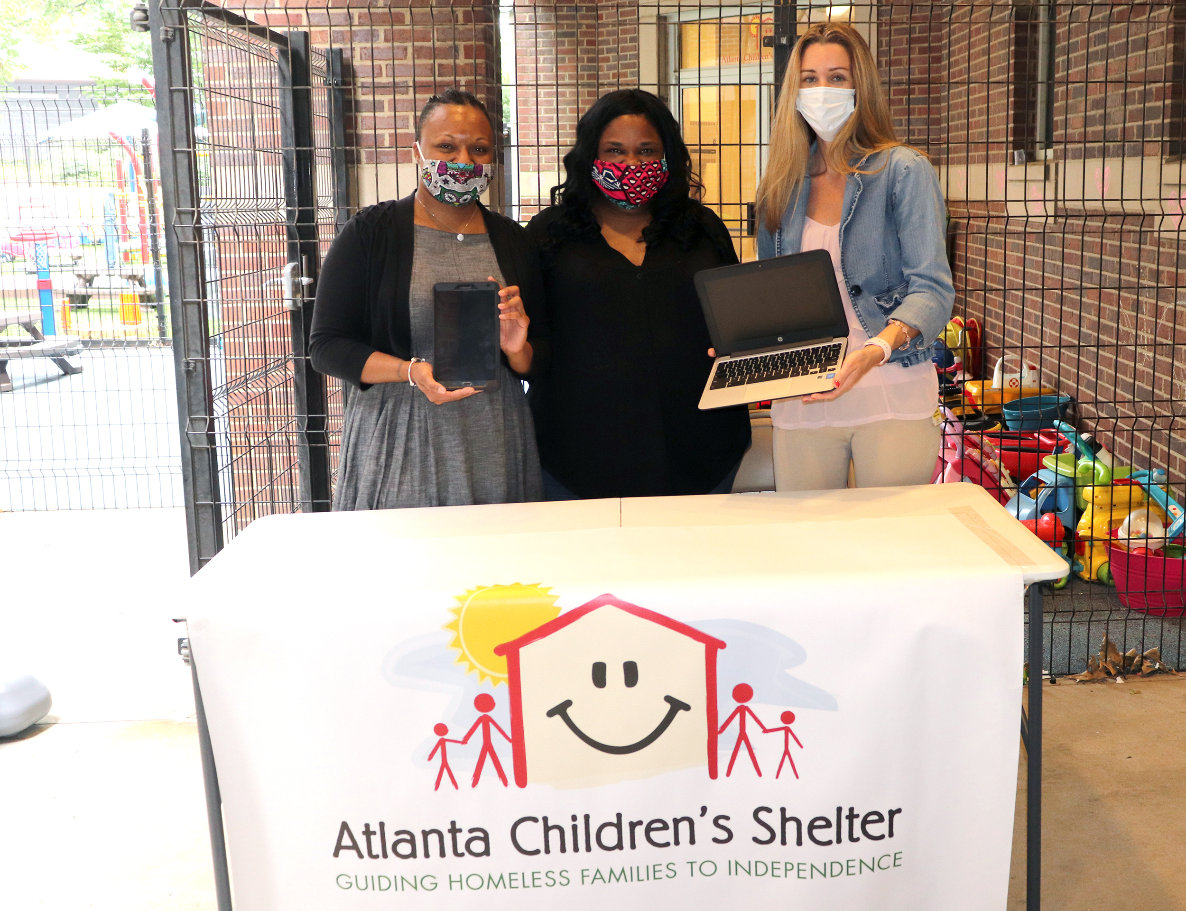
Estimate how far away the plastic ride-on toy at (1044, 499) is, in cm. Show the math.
Edges: (1005, 506), (1075, 506)
Real size ~ 26.4 cm
Size in pixels = 1075 - 1005 = 70 px
Focal length ~ 1070 px
Distance = focal length * real size / size in pixels = 1070 * 26.4 / 70 = 403.5 cm
